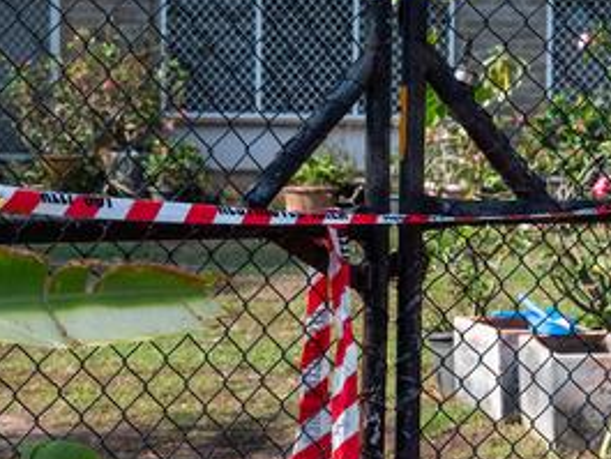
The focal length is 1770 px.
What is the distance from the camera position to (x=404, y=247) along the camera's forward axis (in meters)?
3.42

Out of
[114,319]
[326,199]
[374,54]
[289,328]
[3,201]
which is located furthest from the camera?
[326,199]

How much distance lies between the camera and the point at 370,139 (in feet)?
11.0

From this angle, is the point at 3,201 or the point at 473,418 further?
the point at 473,418

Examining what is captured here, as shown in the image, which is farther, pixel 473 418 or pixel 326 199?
pixel 326 199

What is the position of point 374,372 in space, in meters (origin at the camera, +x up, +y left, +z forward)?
(-0.27, -0.13, 3.37)

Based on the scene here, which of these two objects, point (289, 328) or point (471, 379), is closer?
point (471, 379)

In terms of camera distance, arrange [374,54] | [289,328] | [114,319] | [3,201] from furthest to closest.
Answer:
[289,328]
[374,54]
[3,201]
[114,319]

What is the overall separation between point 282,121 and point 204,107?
2.11 feet

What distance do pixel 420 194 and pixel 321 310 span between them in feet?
1.03

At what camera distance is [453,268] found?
7945mm

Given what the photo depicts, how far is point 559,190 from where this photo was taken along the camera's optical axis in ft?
29.0

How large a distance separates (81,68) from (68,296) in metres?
11.4

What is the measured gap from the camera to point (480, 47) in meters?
13.7

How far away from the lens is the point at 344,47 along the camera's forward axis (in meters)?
12.5

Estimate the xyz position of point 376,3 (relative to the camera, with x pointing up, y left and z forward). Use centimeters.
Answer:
(43, -14, 335)

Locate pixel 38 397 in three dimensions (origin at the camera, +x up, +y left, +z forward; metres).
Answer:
(-0.70, 1.12, 7.47)

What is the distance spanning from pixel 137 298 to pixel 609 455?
4.46 m

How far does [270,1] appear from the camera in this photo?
43.3 ft

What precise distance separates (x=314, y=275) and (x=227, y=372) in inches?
177

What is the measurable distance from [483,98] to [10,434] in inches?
87.1

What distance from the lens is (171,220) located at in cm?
312

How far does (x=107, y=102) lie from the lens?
13.6 meters
